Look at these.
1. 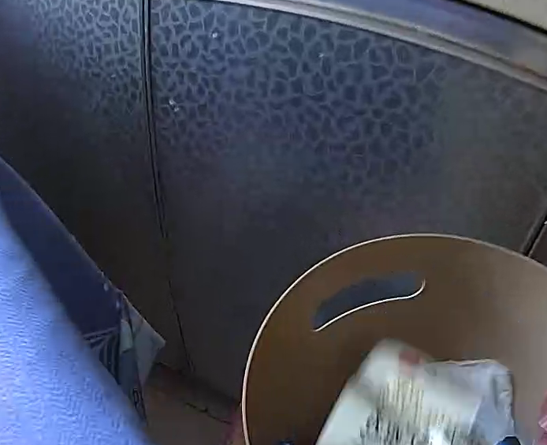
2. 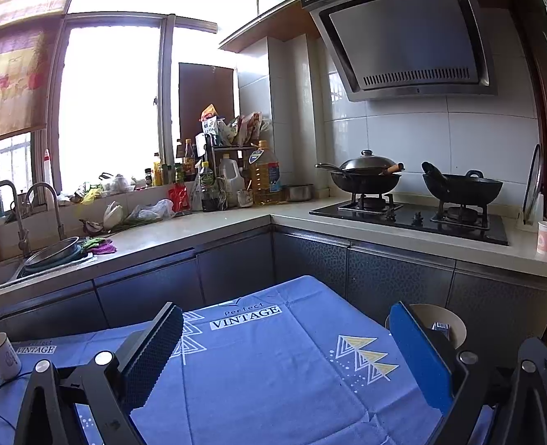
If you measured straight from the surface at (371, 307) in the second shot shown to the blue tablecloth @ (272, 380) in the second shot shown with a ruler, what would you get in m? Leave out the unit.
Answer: 0.566
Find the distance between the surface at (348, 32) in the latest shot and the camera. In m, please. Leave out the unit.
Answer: 0.857
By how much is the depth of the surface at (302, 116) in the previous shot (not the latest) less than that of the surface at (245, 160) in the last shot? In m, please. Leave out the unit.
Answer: 0.978
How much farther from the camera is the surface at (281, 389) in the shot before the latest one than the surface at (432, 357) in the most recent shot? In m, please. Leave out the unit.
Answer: 0.159
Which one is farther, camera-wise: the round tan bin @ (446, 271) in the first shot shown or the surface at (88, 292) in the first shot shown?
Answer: surface at (88, 292) in the first shot shown
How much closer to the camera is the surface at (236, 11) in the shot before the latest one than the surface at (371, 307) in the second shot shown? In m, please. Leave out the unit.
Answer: 0.451
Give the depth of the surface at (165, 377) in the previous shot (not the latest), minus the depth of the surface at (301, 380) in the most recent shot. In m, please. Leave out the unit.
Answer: 0.475
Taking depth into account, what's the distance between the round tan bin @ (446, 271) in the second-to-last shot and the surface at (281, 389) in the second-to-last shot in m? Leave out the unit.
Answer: 0.124
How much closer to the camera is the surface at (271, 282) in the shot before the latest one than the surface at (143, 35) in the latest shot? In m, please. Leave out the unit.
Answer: 0.600
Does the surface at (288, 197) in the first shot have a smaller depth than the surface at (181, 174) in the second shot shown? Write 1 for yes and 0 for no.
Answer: 1
